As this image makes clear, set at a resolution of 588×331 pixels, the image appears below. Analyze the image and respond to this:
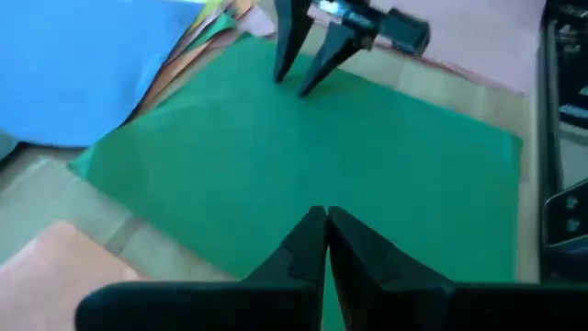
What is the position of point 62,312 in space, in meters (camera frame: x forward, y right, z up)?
(0.169, -0.134, -0.083)

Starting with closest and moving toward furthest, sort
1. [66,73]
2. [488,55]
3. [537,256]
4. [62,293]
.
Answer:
[62,293] → [537,256] → [66,73] → [488,55]

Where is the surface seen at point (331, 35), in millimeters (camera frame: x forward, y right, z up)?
(259, 31, 115)

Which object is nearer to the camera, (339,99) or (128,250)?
(128,250)

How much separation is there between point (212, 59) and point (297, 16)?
9.8 cm

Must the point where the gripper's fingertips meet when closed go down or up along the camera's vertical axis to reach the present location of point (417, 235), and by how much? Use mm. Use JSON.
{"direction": "down", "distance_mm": 30}

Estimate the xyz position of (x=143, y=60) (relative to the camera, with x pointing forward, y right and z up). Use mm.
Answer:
(293, -151, 106)

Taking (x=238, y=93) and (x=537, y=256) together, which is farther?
(x=238, y=93)

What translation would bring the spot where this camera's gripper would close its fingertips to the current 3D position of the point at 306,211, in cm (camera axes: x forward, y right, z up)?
(10.9, -0.3, -1.3)

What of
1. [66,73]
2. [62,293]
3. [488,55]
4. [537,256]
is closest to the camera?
[62,293]

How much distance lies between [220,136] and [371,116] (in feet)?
0.459

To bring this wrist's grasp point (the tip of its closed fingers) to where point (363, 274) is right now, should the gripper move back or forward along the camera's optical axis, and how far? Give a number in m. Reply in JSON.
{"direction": "back", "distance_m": 0.046}

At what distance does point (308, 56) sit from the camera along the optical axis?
1.057 ft

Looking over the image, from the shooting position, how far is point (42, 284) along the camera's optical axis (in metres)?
0.176

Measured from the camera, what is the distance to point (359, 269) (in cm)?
6.6

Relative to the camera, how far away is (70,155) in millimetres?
228

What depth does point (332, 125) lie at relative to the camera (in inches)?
10.57

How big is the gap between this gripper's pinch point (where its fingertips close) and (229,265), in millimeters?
108

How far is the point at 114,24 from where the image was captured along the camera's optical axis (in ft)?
1.055

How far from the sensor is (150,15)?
338mm

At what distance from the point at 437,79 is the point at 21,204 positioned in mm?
381

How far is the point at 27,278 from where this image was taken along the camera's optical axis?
0.177 meters

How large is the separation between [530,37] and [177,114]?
45.1cm

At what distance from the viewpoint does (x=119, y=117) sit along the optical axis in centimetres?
25.0

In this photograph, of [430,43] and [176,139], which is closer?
[176,139]

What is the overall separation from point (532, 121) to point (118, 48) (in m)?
0.425

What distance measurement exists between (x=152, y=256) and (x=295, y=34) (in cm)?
22.0
